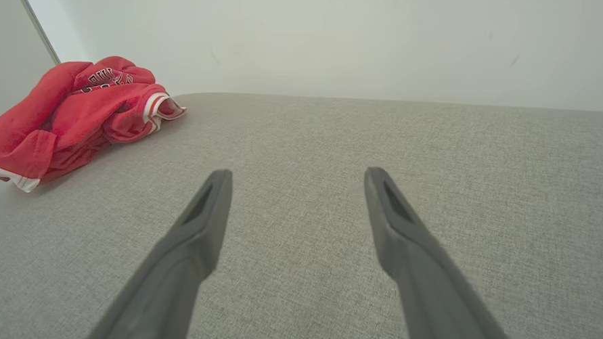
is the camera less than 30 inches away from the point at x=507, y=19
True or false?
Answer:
true
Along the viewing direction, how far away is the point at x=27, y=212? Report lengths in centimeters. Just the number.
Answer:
36.4
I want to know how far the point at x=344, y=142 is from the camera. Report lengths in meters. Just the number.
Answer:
0.325
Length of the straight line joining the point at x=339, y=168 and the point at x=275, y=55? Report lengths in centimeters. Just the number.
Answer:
44.8
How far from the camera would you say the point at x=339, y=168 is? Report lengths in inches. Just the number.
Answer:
11.4
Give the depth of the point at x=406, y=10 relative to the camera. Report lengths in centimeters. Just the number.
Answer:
49.9
